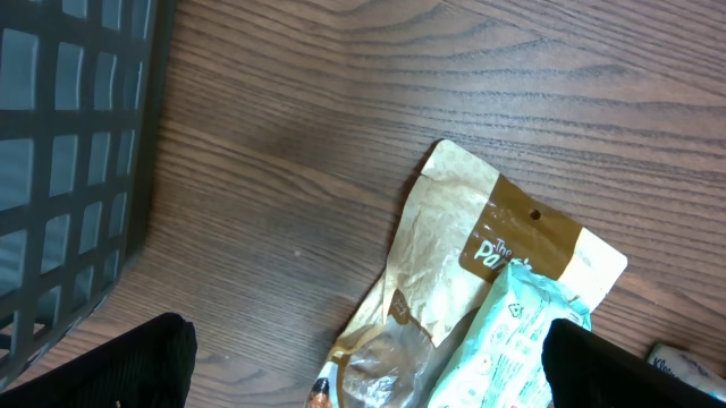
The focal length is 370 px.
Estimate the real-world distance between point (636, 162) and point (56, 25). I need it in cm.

30.3 centimeters

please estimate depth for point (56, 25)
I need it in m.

0.127 meters

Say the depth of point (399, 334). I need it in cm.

23.7 centimeters

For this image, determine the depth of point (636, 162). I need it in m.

0.233 meters

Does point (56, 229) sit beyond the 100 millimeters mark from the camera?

yes

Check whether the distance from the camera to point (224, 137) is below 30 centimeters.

yes

